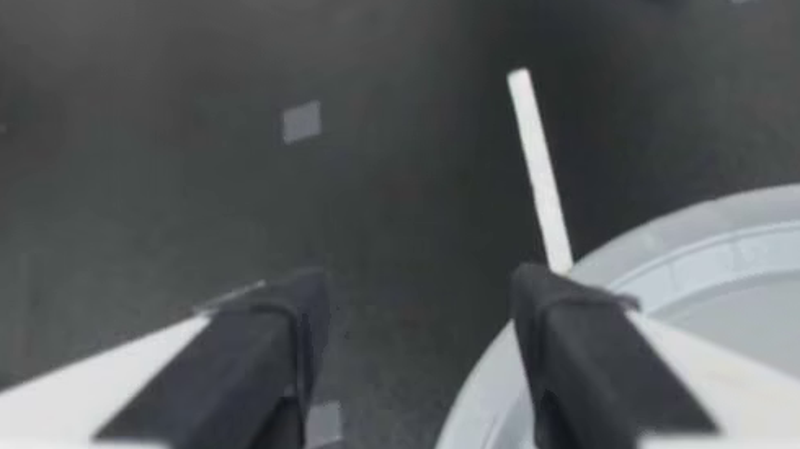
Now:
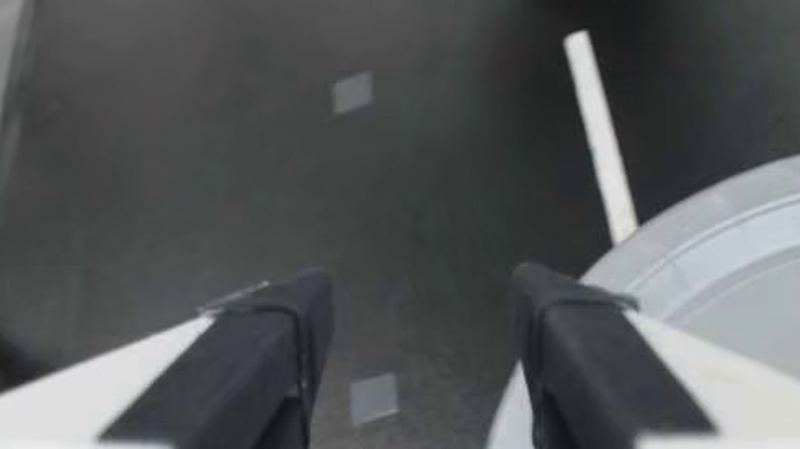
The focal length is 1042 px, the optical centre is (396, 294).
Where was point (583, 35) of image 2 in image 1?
[525, 74]
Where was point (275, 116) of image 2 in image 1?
[224, 143]
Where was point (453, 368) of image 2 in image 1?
[395, 397]
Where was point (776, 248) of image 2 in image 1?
[703, 286]
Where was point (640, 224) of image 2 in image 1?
[576, 261]
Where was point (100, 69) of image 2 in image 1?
[50, 89]
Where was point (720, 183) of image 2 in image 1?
[652, 222]
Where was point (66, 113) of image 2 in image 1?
[15, 133]
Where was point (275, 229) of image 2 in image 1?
[223, 256]
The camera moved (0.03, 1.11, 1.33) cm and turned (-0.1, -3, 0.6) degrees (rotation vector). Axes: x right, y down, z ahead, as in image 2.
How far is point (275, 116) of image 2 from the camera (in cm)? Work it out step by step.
Same point in image 1: (224, 143)
Lens distortion: small
Corrected for the turn = (224, 143) rotated by (0.1, 3, -0.6) degrees = (278, 144)
Shift in y = 144 − 116 = 28 px
Pixels from centre = 144 − 294 = -150 px
Depth = (focal length × move down − pixels from centre × move ahead) / shift = (1042 × 1.11 − (-150) × 1.33) / 28 = (1156.62 − (-199.5)) / 28 = 1356.12 / 28 = 48.4 cm
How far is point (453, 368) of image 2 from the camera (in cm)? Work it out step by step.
Same point in image 1: (395, 397)
Lens distortion: small
Corrected for the turn = (395, 397) rotated by (0.1, 3, -0.6) degrees = (451, 395)
Shift in y = 395 − 368 = 27 px
Pixels from centre = 395 − 294 = 101 px
Depth = (focal length × move down − pixels from centre × move ahead) / shift = (1042 × 1.11 − 101 × 1.33) / 27 = (1156.62 − 134.33) / 27 = 1022.29 / 27 = 37.9 cm
